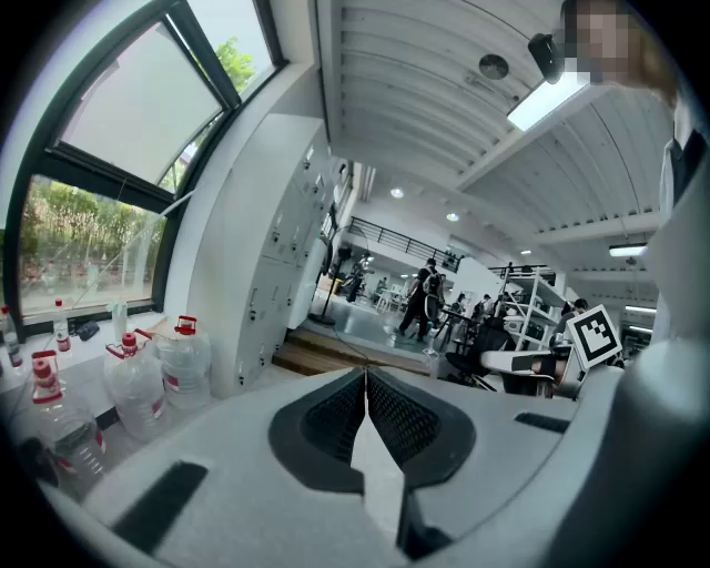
The lockers located at x=279, y=279 and pixel x=267, y=363: distance?
1. 39 centimeters 2. 19 centimeters 3. 82 centimeters
Answer:
3
Please give distance of pixel x=294, y=264 from pixel x=330, y=328.
1. 502 centimeters 2. 53 centimeters 3. 113 centimeters 4. 238 centimeters
Answer:
3
By what amount is pixel x=267, y=363 deeper than the lockers located at x=279, y=279?
1. 6 centimeters 2. 12 centimeters 3. 22 centimeters
Answer:
3
If I'm looking through this camera, how far away is pixel x=496, y=311?
1. 469 centimeters 2. 230 centimeters 3. 113 centimeters
Answer:
2
Which is the more distant of pixel x=508, y=323 and pixel x=408, y=276?
1. pixel x=408, y=276 2. pixel x=508, y=323
Answer:
1
how far is it pixel x=497, y=164 to pixel x=408, y=276
1. 402 centimeters 2. 763 centimeters
Answer:
1
Is pixel x=330, y=328 in excess of 90 centimeters from the lens?
1. No 2. Yes
Answer:
2
